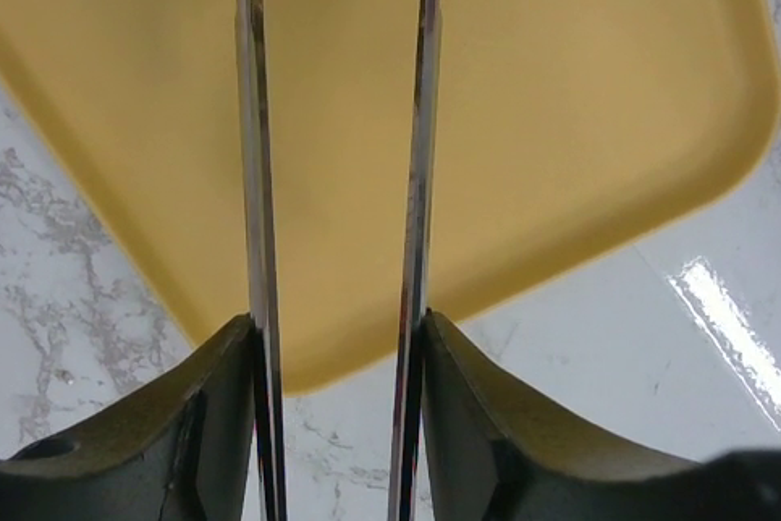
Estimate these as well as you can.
Question: Does the tray at x=595, y=96 lie on the left-hand or right-hand side of the gripper?
Answer: Right.

Question: What is the depth gap between the gripper fingertips and the tray at x=595, y=96, along the approach direction only?
Answer: 9.5 cm.

